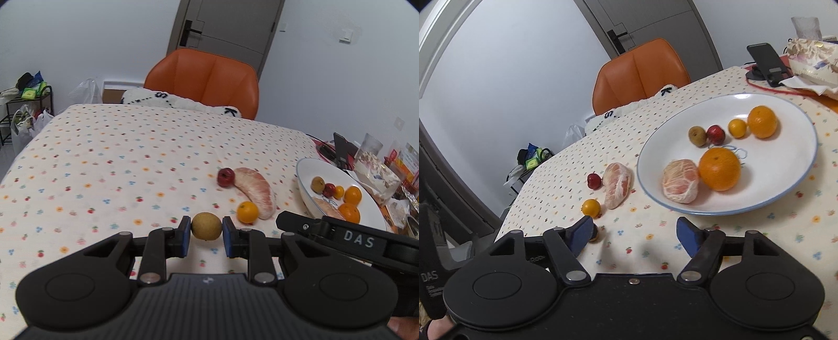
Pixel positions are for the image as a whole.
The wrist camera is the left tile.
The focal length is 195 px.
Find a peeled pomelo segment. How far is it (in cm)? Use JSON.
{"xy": [255, 191], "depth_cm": 24.9}
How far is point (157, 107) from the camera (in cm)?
44.4
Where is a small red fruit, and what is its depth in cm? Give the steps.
Location: (225, 177)
Edge pixels: (226, 167), (226, 187)
Apparent size = 187 - 167 = 20 px
Real size ≈ 2.6 cm
Distance = focal length × real size / apparent size = 195 × 2.6 / 20 = 25.4 cm
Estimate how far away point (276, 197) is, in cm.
27.1
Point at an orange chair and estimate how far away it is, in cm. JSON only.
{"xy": [203, 82], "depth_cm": 76.8}
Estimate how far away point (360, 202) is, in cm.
29.3
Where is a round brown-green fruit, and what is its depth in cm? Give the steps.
Location: (206, 226)
Edge pixels: (207, 212), (207, 241)
Apparent size = 241 - 212 = 29 px
Real size ≈ 2.3 cm
Distance = focal length × real size / apparent size = 195 × 2.3 / 29 = 15.5 cm
